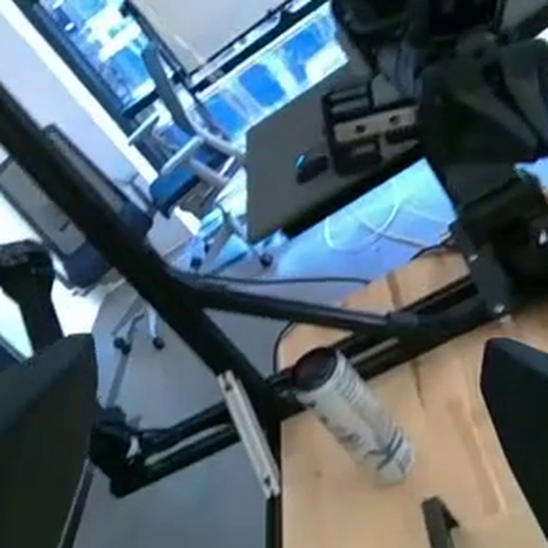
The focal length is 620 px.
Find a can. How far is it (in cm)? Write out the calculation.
Location: (334, 393)
Opposite edges: (333, 436), (375, 396)
Apparent size = √((375 − 333)² + (436 − 396)²) = 58 px
Actual size ≈ 5.4 cm
Distance from the camera = focal length × actual size ÷ apparent size = 620 × 5.4 ÷ 58 = 57.7 cm
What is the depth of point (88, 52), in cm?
359.6
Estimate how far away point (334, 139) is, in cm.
36.4
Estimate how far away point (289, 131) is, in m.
1.429
